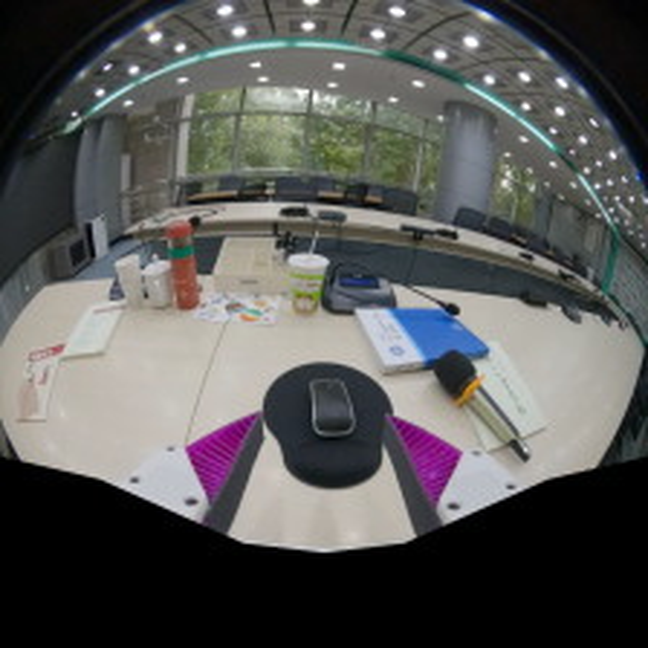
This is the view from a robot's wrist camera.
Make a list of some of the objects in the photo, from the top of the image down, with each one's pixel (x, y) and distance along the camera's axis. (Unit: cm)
- black conference microphone: [418, 232]; 168.4 cm
- red bottle: [180, 244]; 50.1 cm
- beige box: [244, 264]; 69.2 cm
- green and white cup: [308, 273]; 54.3 cm
- colorful sticker sheet: [238, 308]; 61.8 cm
- blue and white book: [403, 339]; 52.9 cm
- black conference microphone: [455, 371]; 40.3 cm
- black mouse pad: [334, 464]; 29.8 cm

